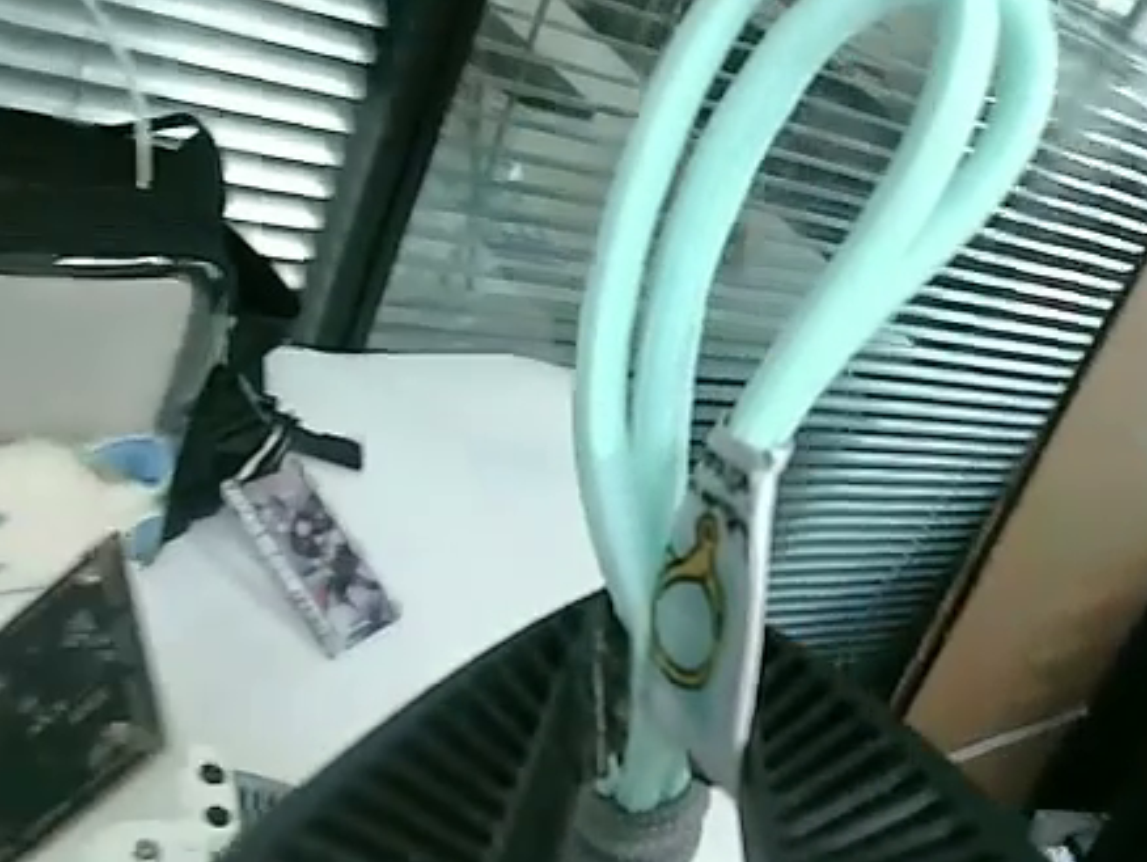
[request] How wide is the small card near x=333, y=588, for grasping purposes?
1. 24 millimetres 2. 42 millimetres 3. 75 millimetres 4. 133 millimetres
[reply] 2
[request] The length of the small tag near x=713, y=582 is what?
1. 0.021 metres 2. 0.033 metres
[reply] 2
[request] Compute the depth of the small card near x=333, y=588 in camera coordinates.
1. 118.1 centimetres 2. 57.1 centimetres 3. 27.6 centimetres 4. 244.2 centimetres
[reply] 2
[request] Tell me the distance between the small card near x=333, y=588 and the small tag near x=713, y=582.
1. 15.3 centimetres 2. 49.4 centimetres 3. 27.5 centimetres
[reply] 2
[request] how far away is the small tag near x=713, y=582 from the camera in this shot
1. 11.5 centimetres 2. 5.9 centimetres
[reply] 1
